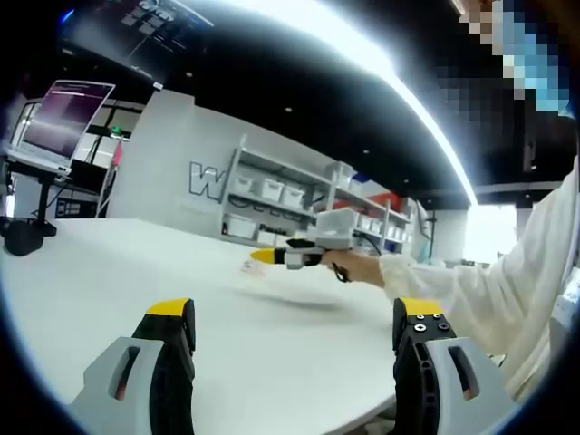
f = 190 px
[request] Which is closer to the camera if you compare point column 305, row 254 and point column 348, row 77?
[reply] point column 305, row 254
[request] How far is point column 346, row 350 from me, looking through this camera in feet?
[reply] 0.6
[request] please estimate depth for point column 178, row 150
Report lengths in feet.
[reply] 8.0
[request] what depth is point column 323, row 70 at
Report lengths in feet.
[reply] 7.3
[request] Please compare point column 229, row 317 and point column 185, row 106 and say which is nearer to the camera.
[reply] point column 229, row 317
